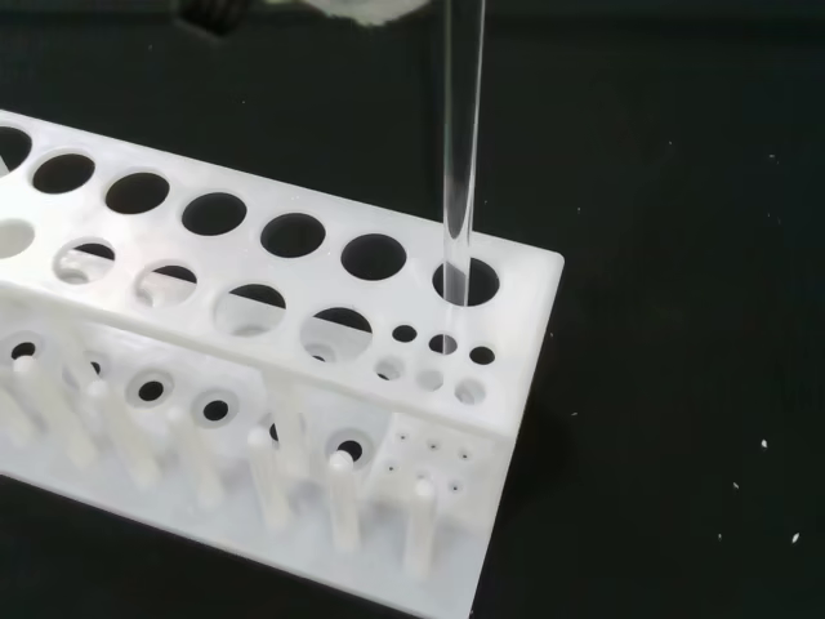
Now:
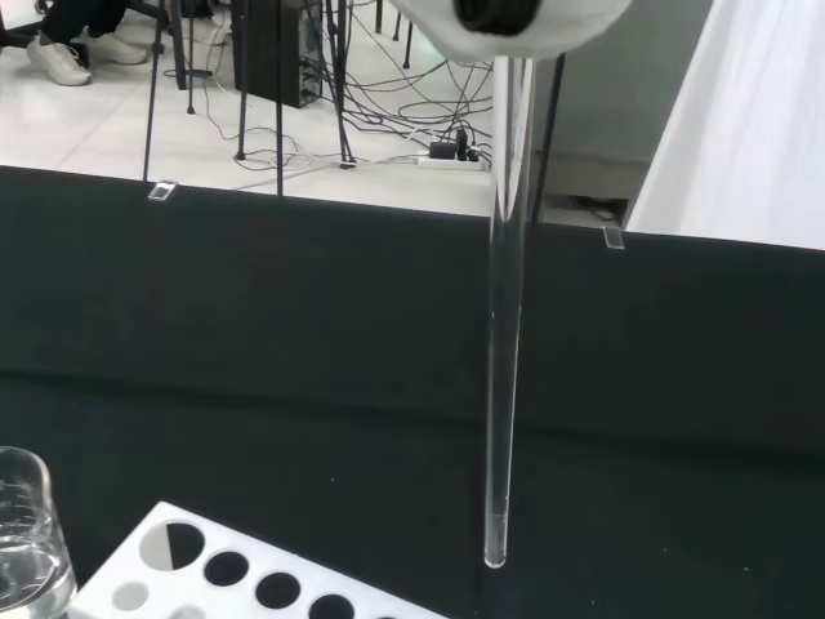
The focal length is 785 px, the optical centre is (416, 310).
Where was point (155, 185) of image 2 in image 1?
out of view
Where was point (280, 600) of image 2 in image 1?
[141, 203]
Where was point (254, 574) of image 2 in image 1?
[103, 176]
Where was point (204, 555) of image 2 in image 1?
[30, 160]
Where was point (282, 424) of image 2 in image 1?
[174, 45]
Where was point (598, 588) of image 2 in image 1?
[586, 194]
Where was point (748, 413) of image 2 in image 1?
out of view
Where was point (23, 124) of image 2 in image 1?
out of view
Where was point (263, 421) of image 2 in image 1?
[148, 42]
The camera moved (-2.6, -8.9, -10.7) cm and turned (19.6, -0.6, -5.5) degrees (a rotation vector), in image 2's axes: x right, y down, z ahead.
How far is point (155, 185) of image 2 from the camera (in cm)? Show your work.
In image 1: out of view, so can't triangulate
Depth ≈ 87.9 cm
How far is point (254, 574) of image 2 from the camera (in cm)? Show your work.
In image 1: (103, 176)
Lens distortion: small
Corrected for the turn = (103, 176) rotated by (-19.6, 0.6, 5.5) degrees = (115, 418)
Disparity in y = 418 - 574 = -156 px
Pixels from centre = 418 - 310 = 108 px
Depth = (focal length × move down - pixels from centre × move ahead) / disparity = (785 × (-8.9) - 108 × (-10.7)) / (-156) = (-6986.5 - (-1155.6)) / (-156) = -5830.9 / (-156) = 37.4 cm
